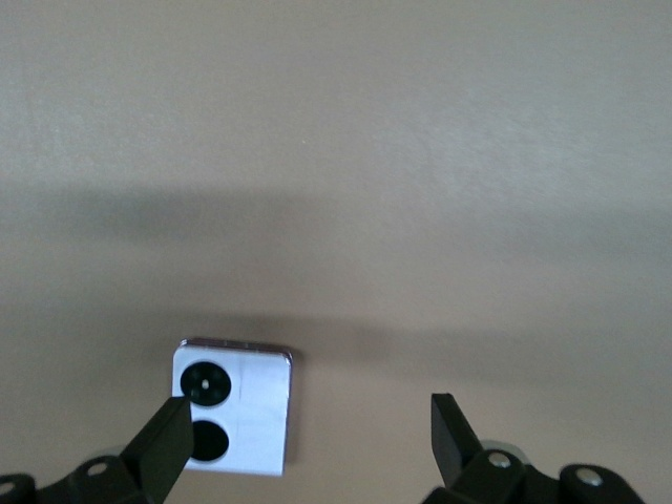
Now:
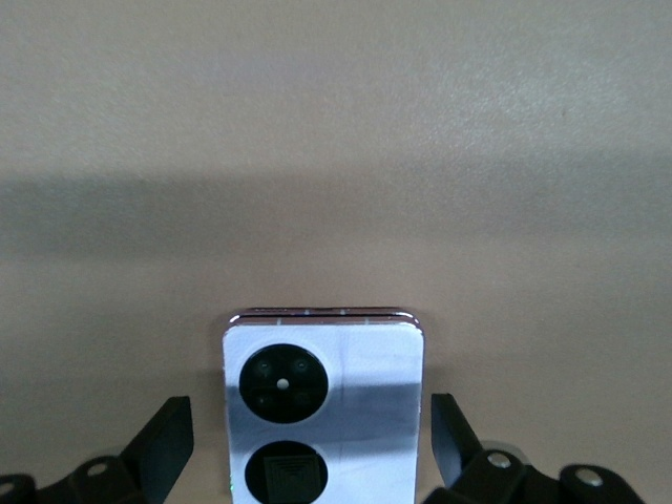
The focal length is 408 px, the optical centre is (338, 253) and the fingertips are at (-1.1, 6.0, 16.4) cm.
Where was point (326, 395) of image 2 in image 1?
[229, 393]
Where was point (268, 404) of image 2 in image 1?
[195, 395]
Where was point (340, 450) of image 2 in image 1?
[237, 429]
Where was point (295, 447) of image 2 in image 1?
[210, 425]
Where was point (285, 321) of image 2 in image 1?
[210, 349]
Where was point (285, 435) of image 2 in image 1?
[204, 415]
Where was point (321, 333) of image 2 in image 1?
[229, 357]
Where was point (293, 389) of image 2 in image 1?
[210, 388]
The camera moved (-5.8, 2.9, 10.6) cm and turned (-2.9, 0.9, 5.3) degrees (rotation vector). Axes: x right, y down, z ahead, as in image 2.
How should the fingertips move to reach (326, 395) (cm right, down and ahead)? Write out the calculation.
Match in image 1: (229, 393)
Lens distortion: small
Corrected for the turn = (229, 393) rotated by (2.9, -0.9, -5.3) degrees = (236, 380)
Parallax in x = 236 - 326 = -90 px
Pixels from centre = 236 - 338 = -102 px
Depth = (focal length · move right - pixels from centre · move ahead) / parallax = (408 · (-5.8) - (-102) · 10.6) / (-90) = (-2366.4 - (-1081.2)) / (-90) = -1285.2 / (-90) = 14.3 cm
Right of the camera = (x - centre x) · depth / focal length = (326 - 338) · 14.3 / 408 = -0.4 cm
Down from the camera = (y - centre y) · depth / focal length = (395 - 253) · 14.3 / 408 = 5.0 cm
From the fingertips = (right, down, depth) - fingertips = (-0.4, 5.0, 14.3) - (-1.1, 6.0, 16.4) = (0.7, -1.0, -2.1) cm
Would closing now pinch that exact spot? maybe
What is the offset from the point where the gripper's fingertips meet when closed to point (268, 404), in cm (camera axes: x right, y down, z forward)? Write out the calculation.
Match in image 1: (195, 395)
Lens distortion: small
Corrected for the turn = (195, 395) rotated by (2.9, -0.9, -5.3) degrees = (203, 386)
Parallax in x = 203 - 268 = -65 px
Pixels from centre = 203 - 338 = -135 px
Depth = (focal length · move right - pixels from centre · move ahead) / parallax = (408 · (-5.8) - (-135) · 10.6) / (-65) = (-2366.4 - (-1431)) / (-65) = -935.4 / (-65) = 14.4 cm
Right of the camera = (x - centre x) · depth / focal length = (268 - 338) · 14.4 / 408 = -2.5 cm
Down from the camera = (y - centre y) · depth / focal length = (404 - 253) · 14.4 / 408 = 5.3 cm
From the fingertips = (right, down, depth) - fingertips = (-2.5, 5.3, 14.4) - (-1.1, 6.0, 16.4) = (-1.4, -0.7, -2.0) cm
Would closing now pinch that exact spot? yes
